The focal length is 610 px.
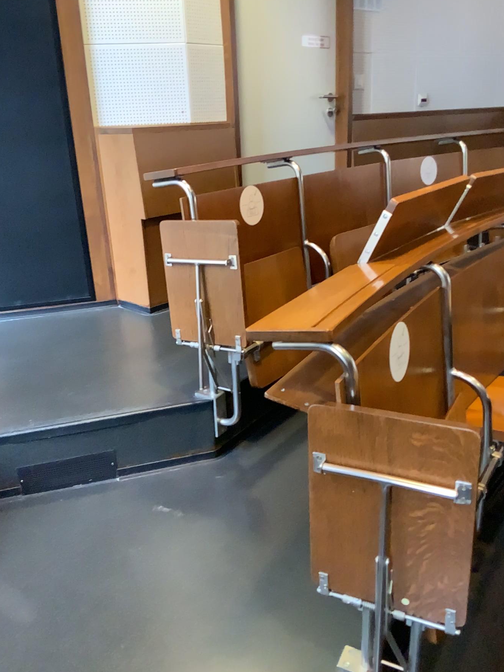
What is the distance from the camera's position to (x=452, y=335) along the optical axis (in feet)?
6.13

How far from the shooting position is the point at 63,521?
1.86m

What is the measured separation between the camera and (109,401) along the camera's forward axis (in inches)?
82.7

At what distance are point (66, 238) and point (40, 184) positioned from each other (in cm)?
29

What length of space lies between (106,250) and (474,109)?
117 inches

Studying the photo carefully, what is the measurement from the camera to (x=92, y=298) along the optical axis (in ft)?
10.5

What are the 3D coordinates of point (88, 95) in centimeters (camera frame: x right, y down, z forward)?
(-77, -114, 284)

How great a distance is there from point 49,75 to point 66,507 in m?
1.96

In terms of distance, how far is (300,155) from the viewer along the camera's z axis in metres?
3.67

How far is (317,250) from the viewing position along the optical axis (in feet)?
7.55

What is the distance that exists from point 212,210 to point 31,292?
1.42m

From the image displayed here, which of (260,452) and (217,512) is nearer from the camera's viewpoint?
(217,512)

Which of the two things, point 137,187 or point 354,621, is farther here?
point 137,187

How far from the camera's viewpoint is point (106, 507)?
6.29ft

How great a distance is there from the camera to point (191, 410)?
2.10 meters

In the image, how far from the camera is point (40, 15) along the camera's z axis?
8.78ft

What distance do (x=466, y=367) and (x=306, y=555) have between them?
776mm

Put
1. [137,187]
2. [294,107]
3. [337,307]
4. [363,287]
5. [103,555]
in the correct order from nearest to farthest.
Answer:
[337,307]
[363,287]
[103,555]
[137,187]
[294,107]

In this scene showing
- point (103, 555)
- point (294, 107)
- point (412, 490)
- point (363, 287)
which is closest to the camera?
point (412, 490)

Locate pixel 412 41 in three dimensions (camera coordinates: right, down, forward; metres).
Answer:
(1.06, -1.95, 3.98)

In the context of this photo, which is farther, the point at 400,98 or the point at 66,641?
the point at 400,98

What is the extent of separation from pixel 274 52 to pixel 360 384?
8.96ft

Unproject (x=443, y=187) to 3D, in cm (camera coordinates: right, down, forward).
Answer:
(57, -44, 179)
